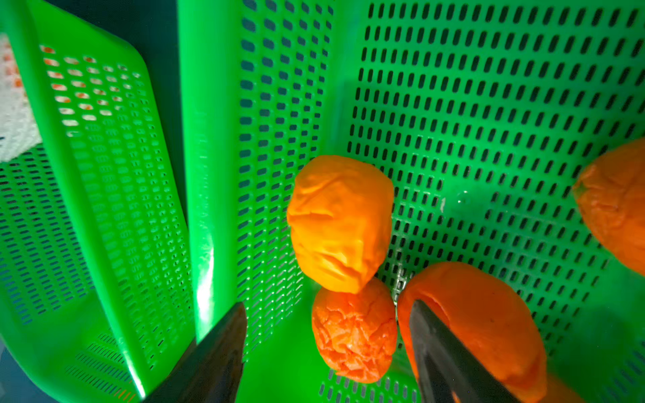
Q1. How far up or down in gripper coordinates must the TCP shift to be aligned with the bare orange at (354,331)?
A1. Go 1.9 inches down.

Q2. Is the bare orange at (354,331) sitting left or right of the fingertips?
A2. Should be right.

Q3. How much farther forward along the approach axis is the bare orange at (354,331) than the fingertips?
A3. 1.0 inches ahead.

